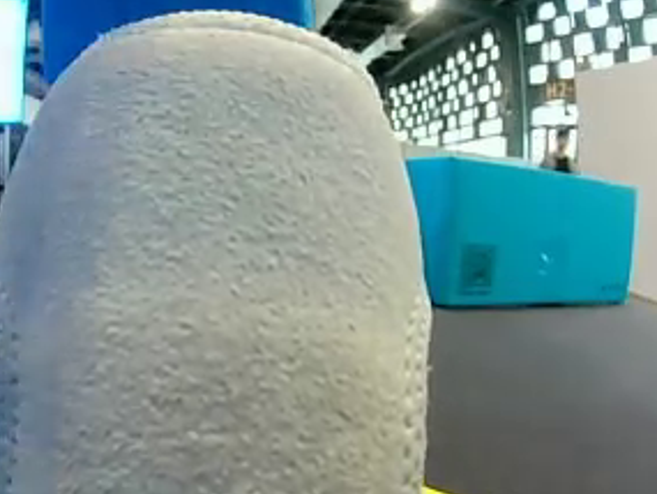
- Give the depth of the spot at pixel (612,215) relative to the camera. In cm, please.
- 51.5 centimeters.
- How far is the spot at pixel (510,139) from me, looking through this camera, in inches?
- 242.0 inches.
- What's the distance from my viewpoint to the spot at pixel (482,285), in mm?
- 464 millimeters.
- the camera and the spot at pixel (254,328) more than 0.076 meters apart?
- No.
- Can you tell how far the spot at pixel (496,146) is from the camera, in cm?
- 631.3 centimeters.
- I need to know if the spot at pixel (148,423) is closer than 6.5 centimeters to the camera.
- Yes.
